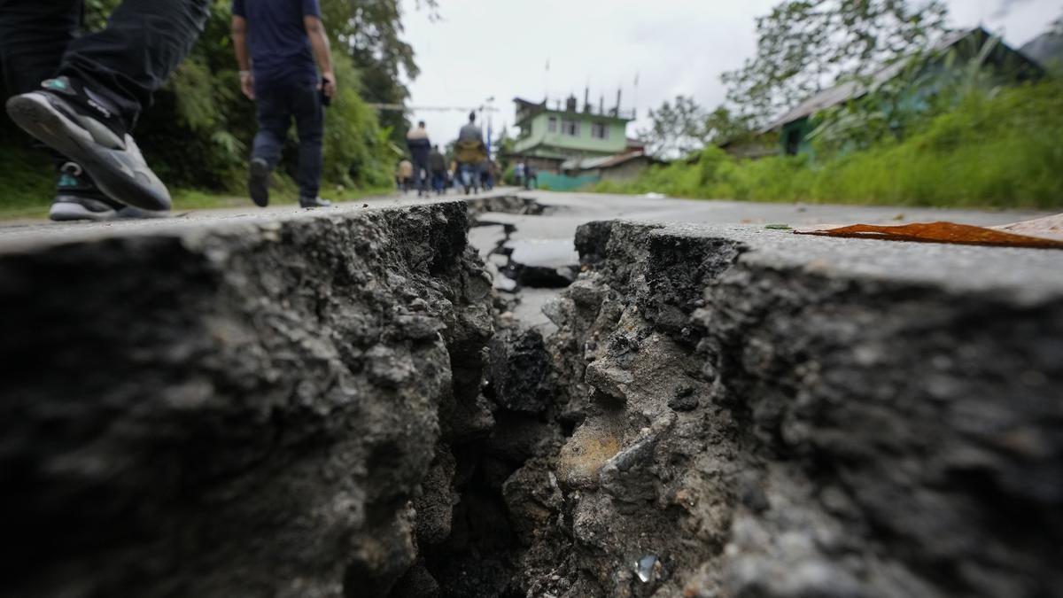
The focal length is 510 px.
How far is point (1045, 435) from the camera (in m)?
1.40
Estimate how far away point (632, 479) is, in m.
2.02
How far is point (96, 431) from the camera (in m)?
1.44
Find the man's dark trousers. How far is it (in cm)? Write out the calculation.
Pixel: (280, 122)
Endpoints: (276, 82), (313, 198)
Span in pixels = √((313 - 276)² + (198 - 82)²) = 122 px
Actual span ≈ 90.4 cm
Distance = focal length · actual span / span in pixels = 510 · 90.4 / 122 = 377.9 cm
